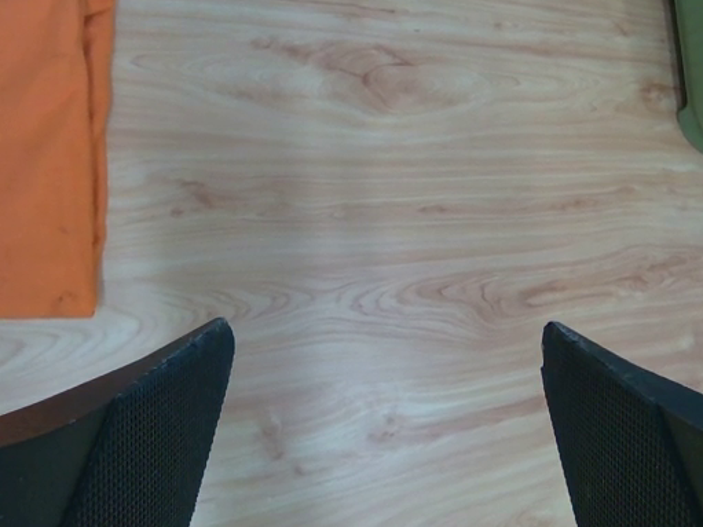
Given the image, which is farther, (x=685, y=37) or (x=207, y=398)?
(x=685, y=37)

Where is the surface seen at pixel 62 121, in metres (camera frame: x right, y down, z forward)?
(-0.170, -0.084, 0.326)

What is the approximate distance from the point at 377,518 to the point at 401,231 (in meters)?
0.223

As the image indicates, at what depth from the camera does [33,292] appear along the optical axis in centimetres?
32.0

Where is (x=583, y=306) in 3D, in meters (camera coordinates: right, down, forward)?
(0.217, 0.040, 0.485)

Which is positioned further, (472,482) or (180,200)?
(472,482)

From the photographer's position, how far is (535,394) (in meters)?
0.462

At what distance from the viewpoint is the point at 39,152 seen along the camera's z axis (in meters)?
0.323

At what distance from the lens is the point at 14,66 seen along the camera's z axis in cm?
31.8

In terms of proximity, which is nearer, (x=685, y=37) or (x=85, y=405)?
(x=85, y=405)

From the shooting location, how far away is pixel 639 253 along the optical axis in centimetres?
51.0

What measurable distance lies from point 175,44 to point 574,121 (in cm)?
35.2

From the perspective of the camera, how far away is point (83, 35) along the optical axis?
334mm

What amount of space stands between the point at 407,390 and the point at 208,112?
10.12 inches

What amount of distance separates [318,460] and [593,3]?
1.617 feet

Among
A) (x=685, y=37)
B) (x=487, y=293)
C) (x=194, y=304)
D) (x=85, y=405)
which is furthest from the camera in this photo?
(x=685, y=37)

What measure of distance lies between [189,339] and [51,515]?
0.060 meters

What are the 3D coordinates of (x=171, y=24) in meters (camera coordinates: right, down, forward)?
(-0.126, -0.168, 0.383)

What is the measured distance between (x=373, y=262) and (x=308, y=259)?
0.170ft

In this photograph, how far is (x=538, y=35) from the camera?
19.10 inches

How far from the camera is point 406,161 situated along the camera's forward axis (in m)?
0.435

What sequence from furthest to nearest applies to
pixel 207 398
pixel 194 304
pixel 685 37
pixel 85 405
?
pixel 685 37 > pixel 194 304 > pixel 207 398 > pixel 85 405

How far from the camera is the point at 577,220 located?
1.599 ft
